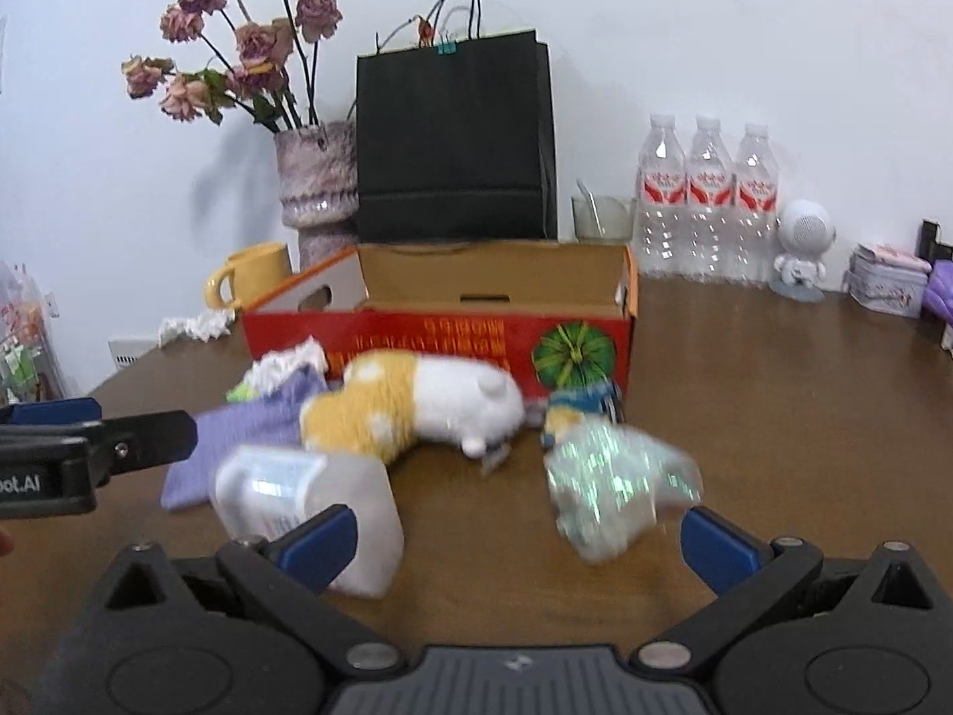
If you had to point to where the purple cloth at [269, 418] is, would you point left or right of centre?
left

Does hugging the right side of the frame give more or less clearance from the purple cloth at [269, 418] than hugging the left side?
more

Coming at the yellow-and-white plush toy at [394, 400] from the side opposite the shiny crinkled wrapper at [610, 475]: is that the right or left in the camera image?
left

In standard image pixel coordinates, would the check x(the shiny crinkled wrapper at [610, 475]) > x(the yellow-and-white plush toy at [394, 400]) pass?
yes

